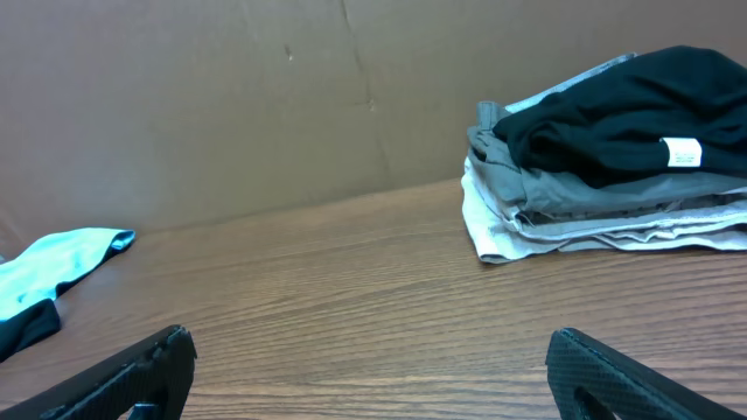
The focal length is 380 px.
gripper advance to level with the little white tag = 0.267 m
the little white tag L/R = Right
